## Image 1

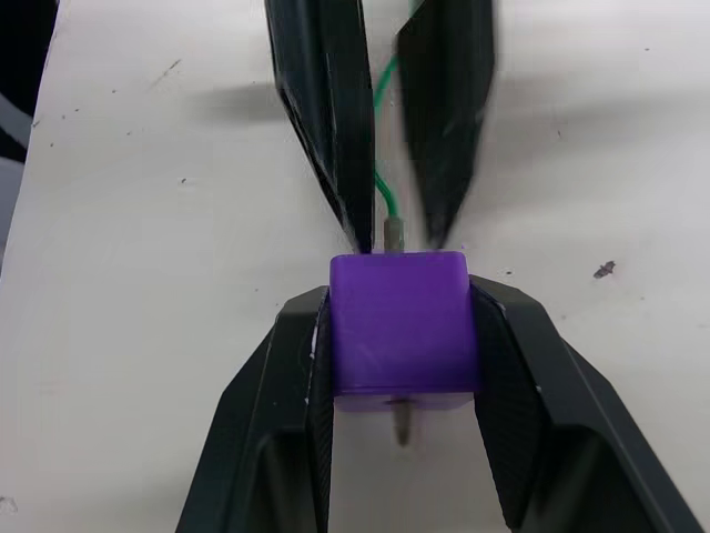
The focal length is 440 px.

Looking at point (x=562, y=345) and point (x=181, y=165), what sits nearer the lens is point (x=562, y=345).
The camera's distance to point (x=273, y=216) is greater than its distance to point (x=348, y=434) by 3.2 cm.
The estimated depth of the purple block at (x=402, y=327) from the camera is 8.2 cm.
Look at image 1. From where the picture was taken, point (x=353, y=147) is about 8.8 cm away.
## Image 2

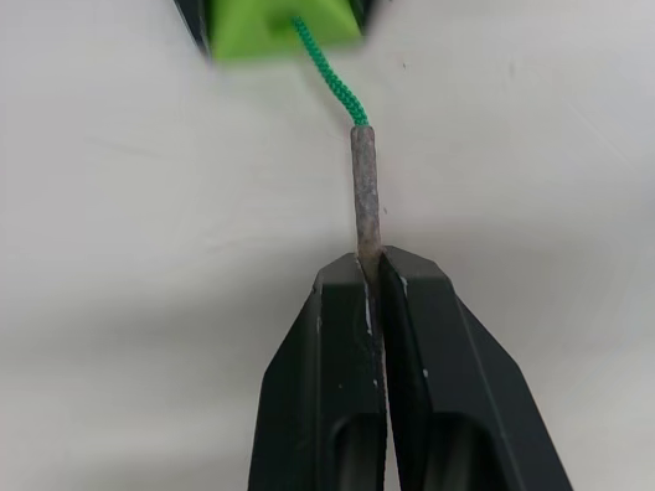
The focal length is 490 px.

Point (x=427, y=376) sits 6.3 cm from the camera.
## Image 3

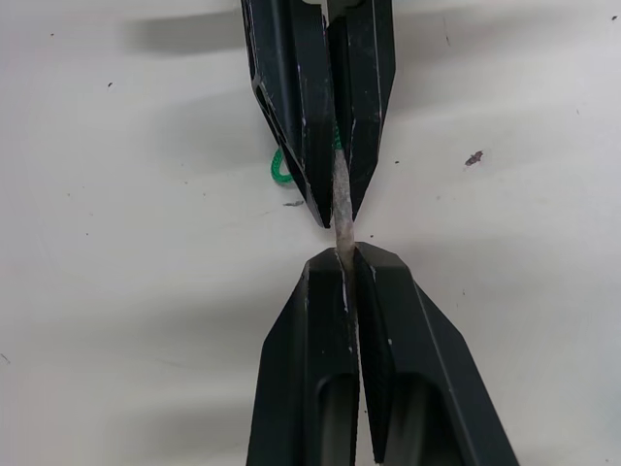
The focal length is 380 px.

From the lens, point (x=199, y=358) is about 10.9 cm away.
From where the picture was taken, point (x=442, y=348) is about 6.4 cm away.
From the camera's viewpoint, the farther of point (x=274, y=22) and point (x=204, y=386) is point (x=204, y=386).
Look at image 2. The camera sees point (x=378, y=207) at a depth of 10.3 cm.
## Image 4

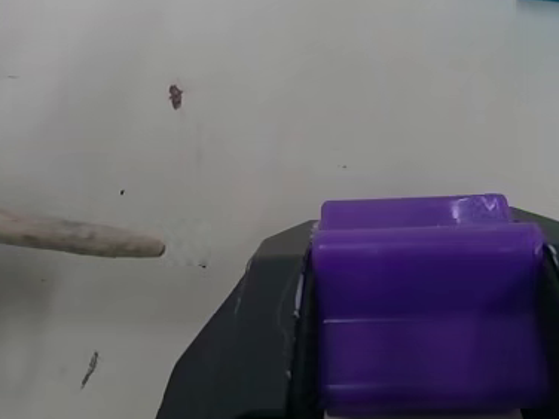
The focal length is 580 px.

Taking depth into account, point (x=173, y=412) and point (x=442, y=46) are 10.2 cm apart.
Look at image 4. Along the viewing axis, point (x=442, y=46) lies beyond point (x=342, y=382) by 5.5 cm.
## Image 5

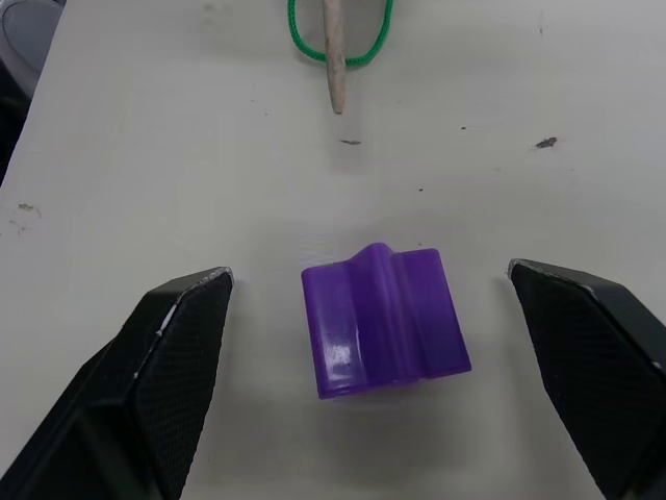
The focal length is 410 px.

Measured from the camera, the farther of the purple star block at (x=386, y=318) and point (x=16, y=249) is point (x=16, y=249).
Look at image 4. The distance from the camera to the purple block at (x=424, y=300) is 7.6 cm.
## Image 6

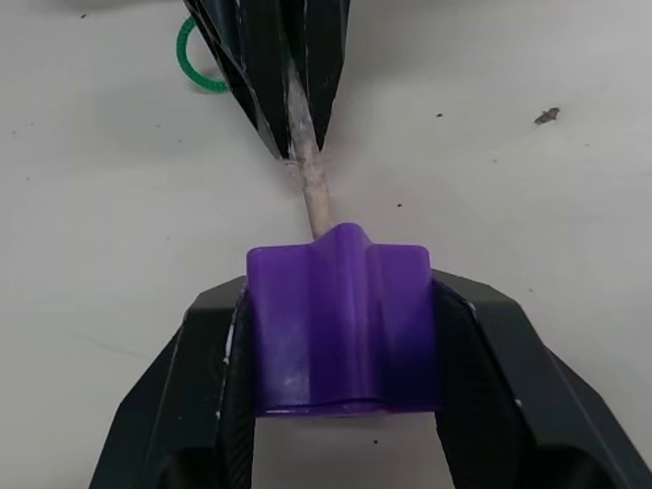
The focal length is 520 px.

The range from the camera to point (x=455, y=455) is 7.7 cm.
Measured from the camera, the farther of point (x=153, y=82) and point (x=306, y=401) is point (x=153, y=82).
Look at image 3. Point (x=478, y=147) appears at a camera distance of 12.7 cm.
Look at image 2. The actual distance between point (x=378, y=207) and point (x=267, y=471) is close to 5.9 cm.
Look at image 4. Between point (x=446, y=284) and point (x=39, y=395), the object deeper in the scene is point (x=39, y=395).
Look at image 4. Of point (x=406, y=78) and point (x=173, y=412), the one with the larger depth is point (x=406, y=78).
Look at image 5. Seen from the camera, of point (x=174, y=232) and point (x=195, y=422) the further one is point (x=174, y=232).
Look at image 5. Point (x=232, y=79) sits 13.5 cm from the camera.
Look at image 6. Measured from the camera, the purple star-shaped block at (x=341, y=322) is 7.9 cm away.
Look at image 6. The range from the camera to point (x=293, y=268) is 8.8 cm.
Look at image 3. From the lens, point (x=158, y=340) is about 10.9 cm away.
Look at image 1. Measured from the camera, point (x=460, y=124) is 9.2 cm away.
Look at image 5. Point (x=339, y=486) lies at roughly 9.1 cm from the camera.
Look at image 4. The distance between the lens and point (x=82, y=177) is 13.6 cm.
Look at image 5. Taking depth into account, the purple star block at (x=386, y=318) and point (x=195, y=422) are 4.2 cm apart.
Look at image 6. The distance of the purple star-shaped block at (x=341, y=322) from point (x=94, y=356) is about 5.7 cm.
